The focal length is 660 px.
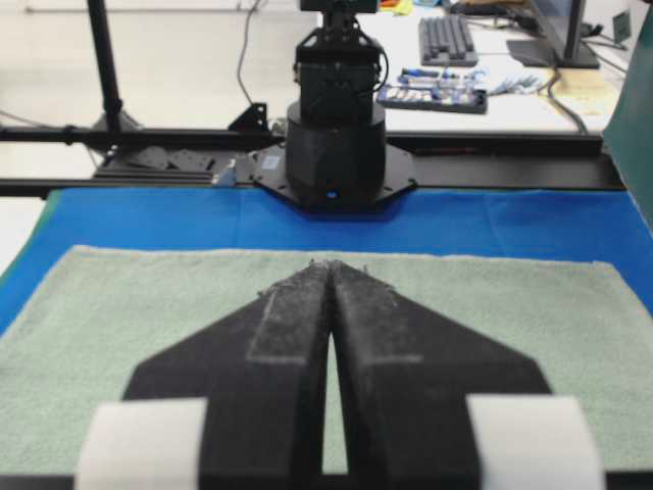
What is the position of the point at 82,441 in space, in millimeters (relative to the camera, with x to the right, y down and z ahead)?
(-28, 22, 77)

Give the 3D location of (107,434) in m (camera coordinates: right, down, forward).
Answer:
(-0.025, 0.021, 0.077)

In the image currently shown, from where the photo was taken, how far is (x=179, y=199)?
78.3cm

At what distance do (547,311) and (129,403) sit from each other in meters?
0.574

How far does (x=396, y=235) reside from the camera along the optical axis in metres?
0.714

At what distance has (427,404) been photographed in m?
0.090

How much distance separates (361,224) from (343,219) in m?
0.022

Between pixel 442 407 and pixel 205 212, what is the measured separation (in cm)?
69.0

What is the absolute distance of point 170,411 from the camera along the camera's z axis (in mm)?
79

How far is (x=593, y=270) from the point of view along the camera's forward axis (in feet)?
2.160

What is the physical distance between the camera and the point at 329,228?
2.376 feet

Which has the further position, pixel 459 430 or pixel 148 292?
pixel 148 292

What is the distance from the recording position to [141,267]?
26.41 inches

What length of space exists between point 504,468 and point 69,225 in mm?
720

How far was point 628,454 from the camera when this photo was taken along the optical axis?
0.078 meters

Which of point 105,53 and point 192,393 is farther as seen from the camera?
point 105,53

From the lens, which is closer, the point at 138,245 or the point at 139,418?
the point at 139,418
